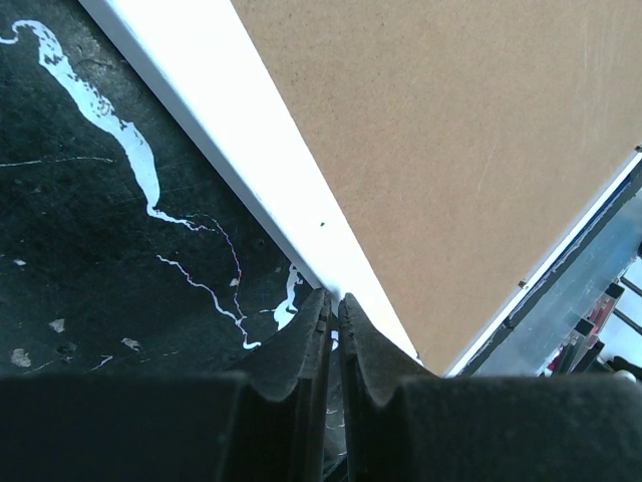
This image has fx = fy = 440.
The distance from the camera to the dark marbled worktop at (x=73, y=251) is 110 mm.
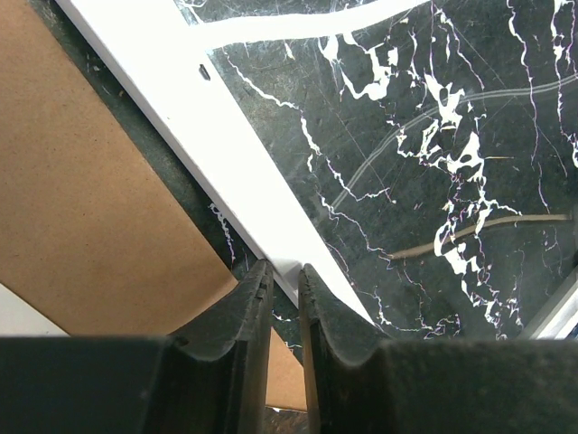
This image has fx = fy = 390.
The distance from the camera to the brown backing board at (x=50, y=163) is 117 mm.
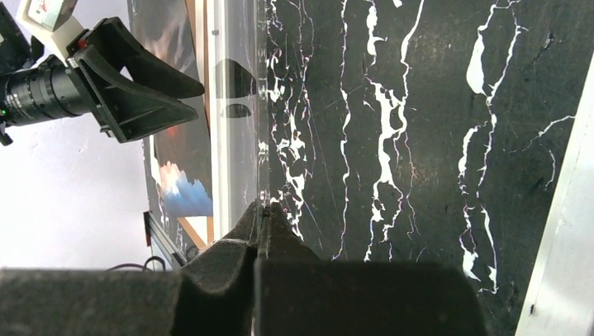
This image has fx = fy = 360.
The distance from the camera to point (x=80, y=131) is 742 mm.
